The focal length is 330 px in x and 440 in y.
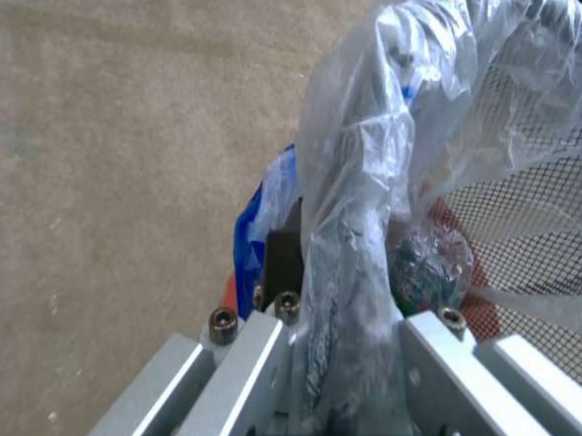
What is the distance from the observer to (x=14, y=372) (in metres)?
0.347

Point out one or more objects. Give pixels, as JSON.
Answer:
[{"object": "liner", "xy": [356, 206]}]

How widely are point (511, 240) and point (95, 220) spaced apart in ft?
1.594

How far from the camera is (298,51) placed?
0.884 m

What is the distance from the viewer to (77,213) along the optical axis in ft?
1.460

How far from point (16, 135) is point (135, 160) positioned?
156 mm

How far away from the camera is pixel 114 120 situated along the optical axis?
53.4 centimetres

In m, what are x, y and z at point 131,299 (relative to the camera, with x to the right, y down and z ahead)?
(-0.217, 0.083, 0.431)

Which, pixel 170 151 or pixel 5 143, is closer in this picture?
pixel 5 143

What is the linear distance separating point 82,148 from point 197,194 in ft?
0.586

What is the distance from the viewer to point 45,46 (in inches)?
21.04

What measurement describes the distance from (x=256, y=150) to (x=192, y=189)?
16.7cm

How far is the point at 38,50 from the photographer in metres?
0.526

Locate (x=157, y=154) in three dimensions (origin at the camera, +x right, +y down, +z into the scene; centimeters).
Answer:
(-22.7, -8.1, 54.4)

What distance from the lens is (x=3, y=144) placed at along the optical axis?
44.0 cm

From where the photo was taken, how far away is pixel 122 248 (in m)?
0.453

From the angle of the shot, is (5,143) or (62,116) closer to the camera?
(5,143)

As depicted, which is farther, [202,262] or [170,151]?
[170,151]
